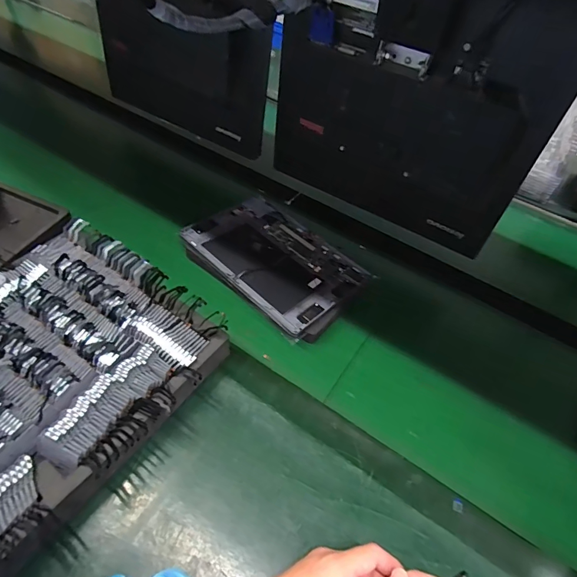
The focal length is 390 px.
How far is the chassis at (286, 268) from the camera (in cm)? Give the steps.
Opposite edges: (200, 220), (332, 322)
True size ~ 25.8 cm
Apparent size = sqrt((332 - 200)**2 + (322 - 220)**2) = 167 px
Depth = focal length * true size / apparent size = 390 * 25.8 / 167 = 60.3 cm
